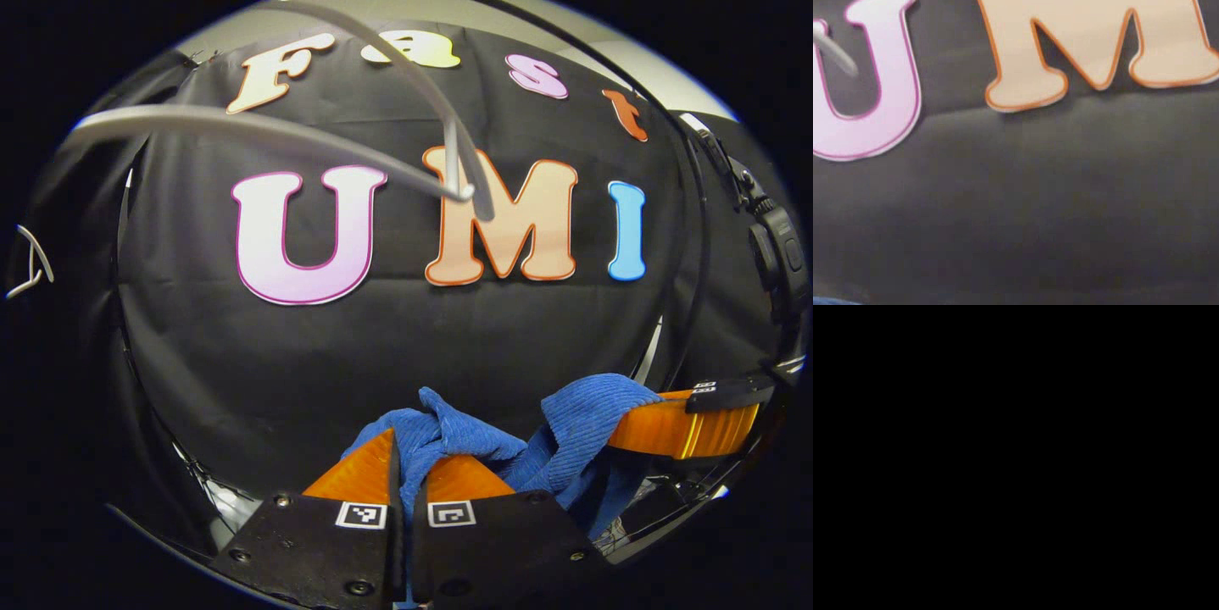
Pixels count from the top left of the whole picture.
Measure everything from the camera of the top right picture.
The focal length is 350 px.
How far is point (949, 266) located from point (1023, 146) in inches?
10.49

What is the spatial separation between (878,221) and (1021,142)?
282mm

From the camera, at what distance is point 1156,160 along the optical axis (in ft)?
1.50

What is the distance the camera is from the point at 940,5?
1.453 ft

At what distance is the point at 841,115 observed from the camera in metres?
0.49

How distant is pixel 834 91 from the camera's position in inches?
19.15

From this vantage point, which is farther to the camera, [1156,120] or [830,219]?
[830,219]

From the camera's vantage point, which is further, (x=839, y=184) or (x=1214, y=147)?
(x=839, y=184)

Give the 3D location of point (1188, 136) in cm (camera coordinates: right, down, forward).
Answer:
(24.8, -3.6, 44.3)

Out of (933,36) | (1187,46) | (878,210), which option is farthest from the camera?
(878,210)

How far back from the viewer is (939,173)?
50.0cm

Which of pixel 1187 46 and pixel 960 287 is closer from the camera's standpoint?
pixel 1187 46

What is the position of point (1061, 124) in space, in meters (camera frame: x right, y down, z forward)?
(0.062, -0.045, 0.465)

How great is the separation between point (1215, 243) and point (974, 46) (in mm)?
509

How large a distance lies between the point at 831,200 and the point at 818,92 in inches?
8.39

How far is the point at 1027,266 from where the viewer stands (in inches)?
20.72

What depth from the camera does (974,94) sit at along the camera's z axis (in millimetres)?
472

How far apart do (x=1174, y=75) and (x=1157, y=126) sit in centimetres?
8.6

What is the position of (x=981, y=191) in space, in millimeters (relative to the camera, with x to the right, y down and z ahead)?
(-51, 65, 501)

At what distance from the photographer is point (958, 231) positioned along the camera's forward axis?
0.52 meters

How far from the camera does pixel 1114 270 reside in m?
0.51

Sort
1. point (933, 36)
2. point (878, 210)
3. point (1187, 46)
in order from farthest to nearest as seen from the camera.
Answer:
point (878, 210)
point (933, 36)
point (1187, 46)

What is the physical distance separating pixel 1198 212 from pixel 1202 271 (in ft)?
0.46
